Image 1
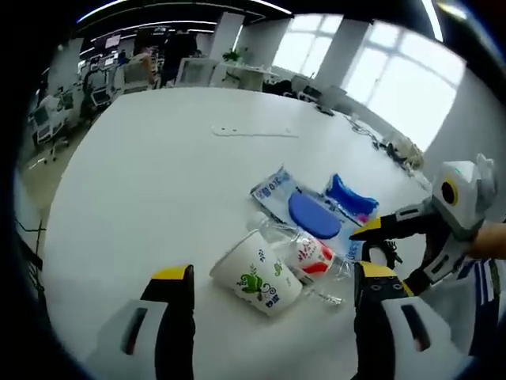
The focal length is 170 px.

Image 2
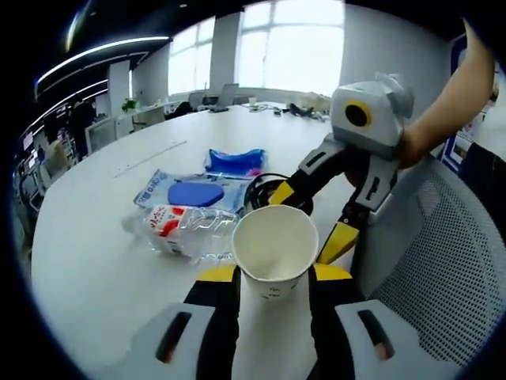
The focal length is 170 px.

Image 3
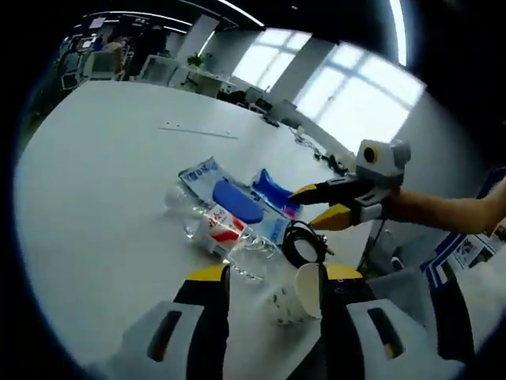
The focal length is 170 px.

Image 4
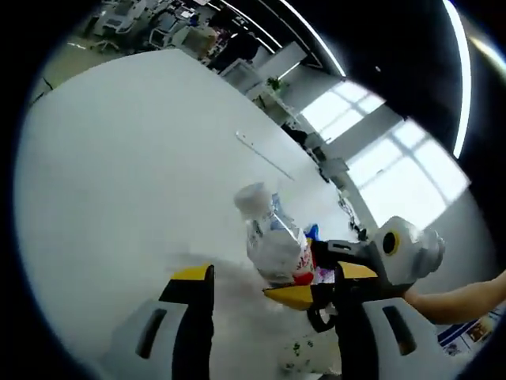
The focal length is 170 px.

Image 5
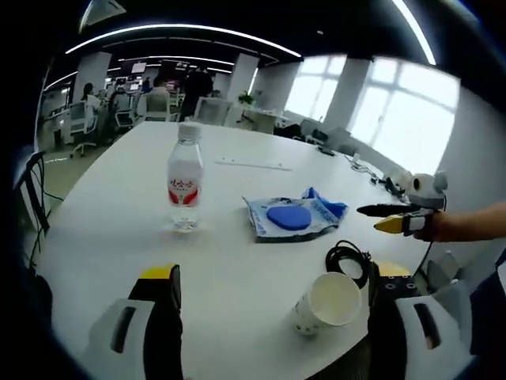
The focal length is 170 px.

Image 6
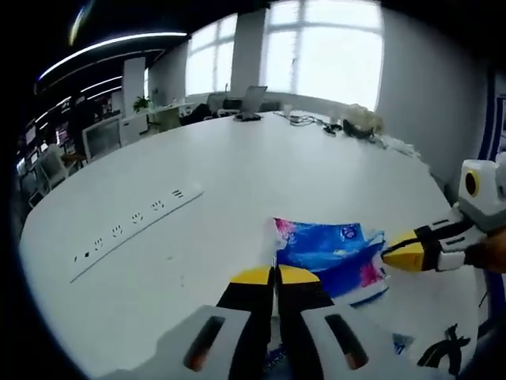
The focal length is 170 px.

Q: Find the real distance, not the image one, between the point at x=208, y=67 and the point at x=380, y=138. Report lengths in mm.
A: 3527
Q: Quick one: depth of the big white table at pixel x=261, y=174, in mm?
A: 334
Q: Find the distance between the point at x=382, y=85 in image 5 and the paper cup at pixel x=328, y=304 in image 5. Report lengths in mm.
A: 3120
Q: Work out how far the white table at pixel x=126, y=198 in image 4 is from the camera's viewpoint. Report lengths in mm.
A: 134
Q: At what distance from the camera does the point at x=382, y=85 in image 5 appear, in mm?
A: 1845
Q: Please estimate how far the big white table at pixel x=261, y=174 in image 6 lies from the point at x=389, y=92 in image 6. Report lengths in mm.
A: 2049
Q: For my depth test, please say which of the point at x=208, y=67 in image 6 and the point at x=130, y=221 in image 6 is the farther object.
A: point at x=208, y=67 in image 6
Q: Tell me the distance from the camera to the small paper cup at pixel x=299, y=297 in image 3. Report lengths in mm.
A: 139
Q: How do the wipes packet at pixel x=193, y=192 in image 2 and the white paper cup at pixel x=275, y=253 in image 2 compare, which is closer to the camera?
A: white paper cup
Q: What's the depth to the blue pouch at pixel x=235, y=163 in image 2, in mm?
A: 359
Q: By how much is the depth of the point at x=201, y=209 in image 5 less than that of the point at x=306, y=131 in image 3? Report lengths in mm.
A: 2221
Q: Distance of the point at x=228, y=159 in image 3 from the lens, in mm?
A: 431
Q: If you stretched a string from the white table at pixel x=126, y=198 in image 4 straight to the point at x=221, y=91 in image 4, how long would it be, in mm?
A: 630
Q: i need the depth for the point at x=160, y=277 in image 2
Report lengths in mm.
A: 154
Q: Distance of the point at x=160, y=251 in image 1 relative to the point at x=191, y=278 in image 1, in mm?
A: 127
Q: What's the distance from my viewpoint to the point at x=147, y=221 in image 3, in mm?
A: 183
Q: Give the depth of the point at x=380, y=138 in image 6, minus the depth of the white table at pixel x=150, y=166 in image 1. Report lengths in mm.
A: 464
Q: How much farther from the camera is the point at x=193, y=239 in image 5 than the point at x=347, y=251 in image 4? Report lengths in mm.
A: 66
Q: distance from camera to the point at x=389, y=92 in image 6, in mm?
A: 1292
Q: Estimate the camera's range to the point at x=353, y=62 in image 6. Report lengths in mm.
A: 1371
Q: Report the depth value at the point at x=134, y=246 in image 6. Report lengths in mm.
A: 159
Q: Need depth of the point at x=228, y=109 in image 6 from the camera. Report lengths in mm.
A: 2069
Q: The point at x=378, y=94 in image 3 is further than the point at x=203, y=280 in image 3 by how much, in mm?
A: 1687
